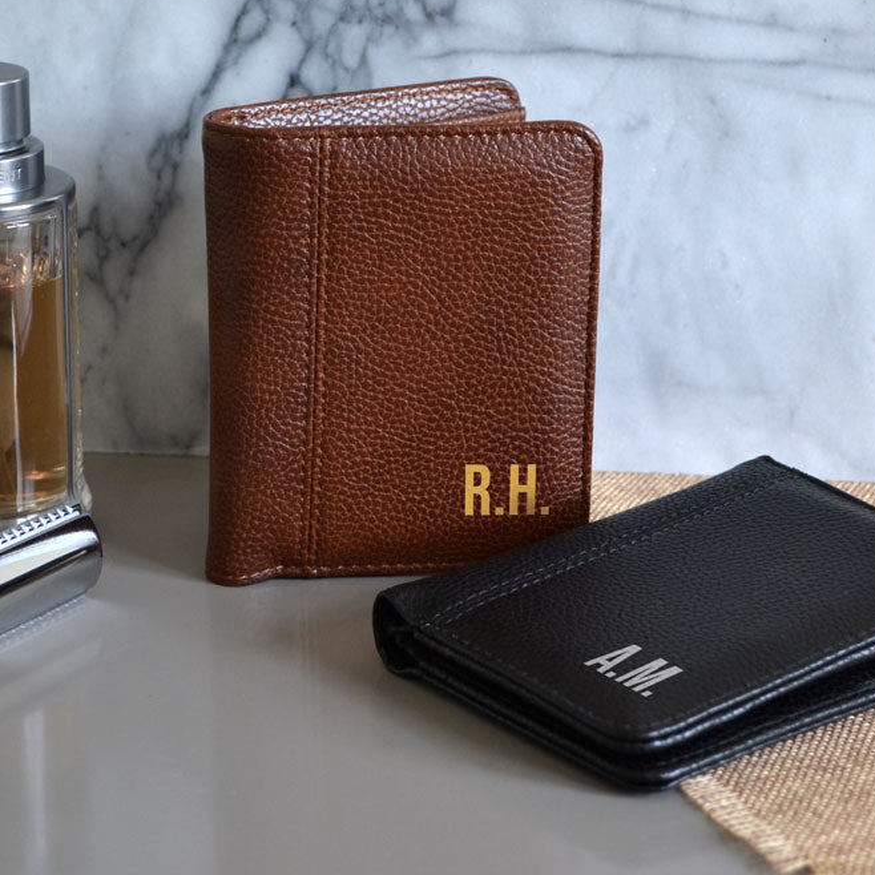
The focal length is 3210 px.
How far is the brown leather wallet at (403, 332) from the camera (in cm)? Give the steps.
Endpoints: (403, 87), (403, 573)
Real span ≈ 11.6 cm
Span in pixels = 573 - 87 = 486 px
Depth = focal length · real span / span in pixels = 3210 · 11.6 / 486 = 76.6 cm
